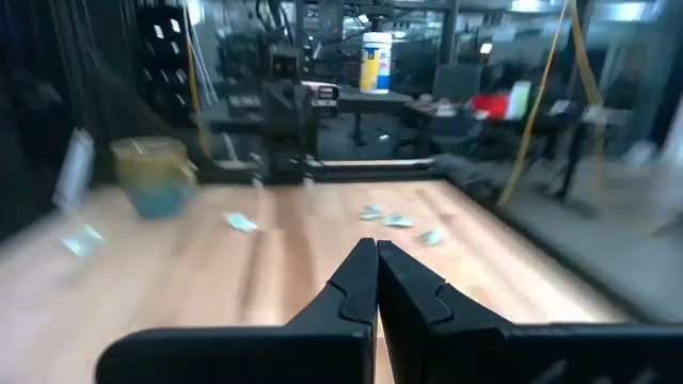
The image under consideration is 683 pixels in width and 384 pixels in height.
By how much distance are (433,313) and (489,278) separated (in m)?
0.41

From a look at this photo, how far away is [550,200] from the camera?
317.6 cm

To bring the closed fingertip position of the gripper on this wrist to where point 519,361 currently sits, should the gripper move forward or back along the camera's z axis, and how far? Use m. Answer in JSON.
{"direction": "back", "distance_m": 0.073}

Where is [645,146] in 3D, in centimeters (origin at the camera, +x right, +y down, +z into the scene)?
(350.3, -55.1, 404.5)

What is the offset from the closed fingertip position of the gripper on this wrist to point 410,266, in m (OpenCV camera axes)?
(0.005, -0.001, -0.025)

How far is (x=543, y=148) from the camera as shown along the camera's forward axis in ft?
11.54

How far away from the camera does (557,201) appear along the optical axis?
10.340ft

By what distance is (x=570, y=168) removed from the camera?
3064 mm

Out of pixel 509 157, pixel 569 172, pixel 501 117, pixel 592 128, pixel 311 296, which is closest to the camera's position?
pixel 311 296

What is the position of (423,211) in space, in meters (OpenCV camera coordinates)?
(0.136, 0.033, 0.628)

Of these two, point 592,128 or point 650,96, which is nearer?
point 592,128

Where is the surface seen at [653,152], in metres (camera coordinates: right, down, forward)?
(3.598, -0.487, 4.038)

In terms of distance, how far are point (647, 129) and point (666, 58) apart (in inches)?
30.67

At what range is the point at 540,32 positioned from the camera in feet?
12.11

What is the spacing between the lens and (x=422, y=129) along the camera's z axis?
2605mm

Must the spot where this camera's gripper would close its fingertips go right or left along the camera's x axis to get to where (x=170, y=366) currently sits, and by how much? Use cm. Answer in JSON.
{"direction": "left", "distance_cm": 2.9}

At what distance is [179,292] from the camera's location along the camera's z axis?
0.38m

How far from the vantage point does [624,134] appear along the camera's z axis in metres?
4.03

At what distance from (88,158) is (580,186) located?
4.10 meters

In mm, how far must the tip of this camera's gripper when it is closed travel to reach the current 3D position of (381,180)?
682

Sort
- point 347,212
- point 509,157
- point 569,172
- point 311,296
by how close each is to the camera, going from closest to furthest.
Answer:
1. point 311,296
2. point 347,212
3. point 569,172
4. point 509,157

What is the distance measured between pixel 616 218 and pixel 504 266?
3.08 meters

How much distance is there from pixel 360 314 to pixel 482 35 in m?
4.31

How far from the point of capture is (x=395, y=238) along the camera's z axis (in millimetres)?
524

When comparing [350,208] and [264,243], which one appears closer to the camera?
[264,243]

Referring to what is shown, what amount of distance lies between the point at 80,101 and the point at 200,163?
232 mm

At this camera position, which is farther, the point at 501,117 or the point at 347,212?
the point at 501,117
